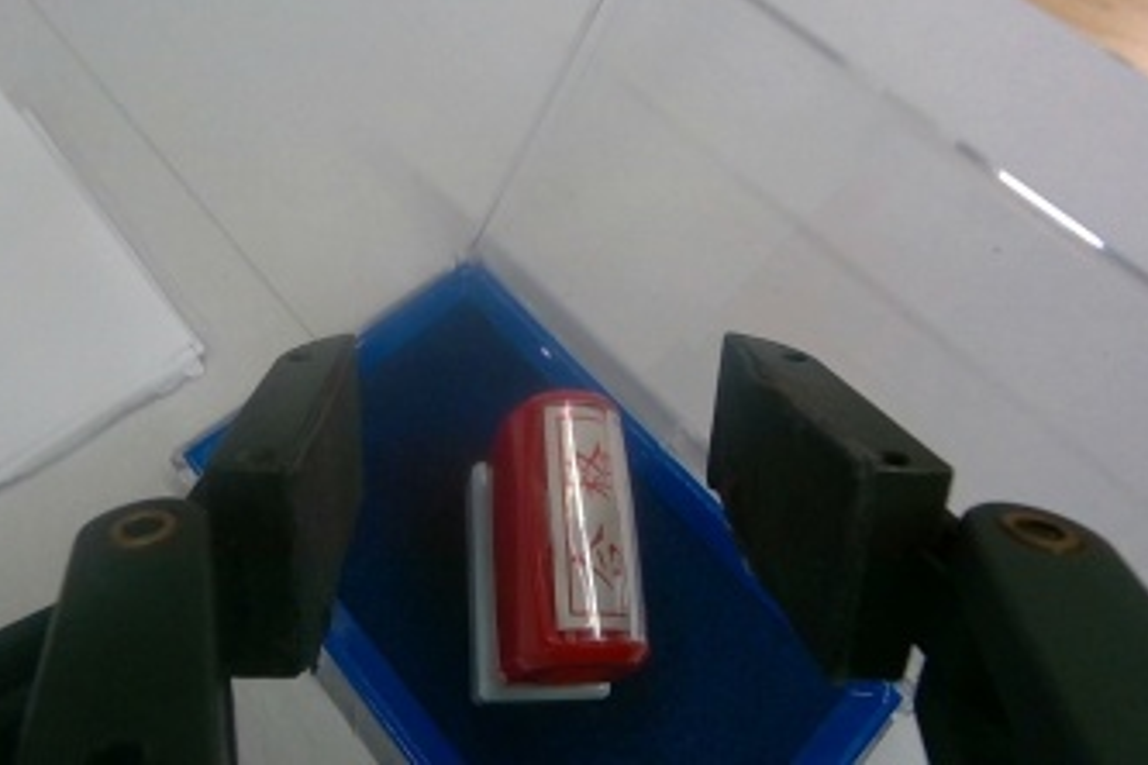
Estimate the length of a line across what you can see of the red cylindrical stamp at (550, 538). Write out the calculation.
True size: about 2.4 cm
Edges: (496, 543), (637, 531)
Size in the image = sqrt((637 - 496)^2 + (543 - 531)^2) = 142 px
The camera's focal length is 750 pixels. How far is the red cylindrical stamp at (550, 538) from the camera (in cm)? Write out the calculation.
Depth = focal length * true size / size in the image = 750 * 2.4 / 142 = 12.7 cm
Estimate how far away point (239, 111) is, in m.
0.225
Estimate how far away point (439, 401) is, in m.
0.170
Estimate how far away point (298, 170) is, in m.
0.216
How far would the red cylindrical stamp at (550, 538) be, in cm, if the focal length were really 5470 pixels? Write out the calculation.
Depth = focal length * true size / size in the image = 5470 * 2.4 / 142 = 92.5 cm
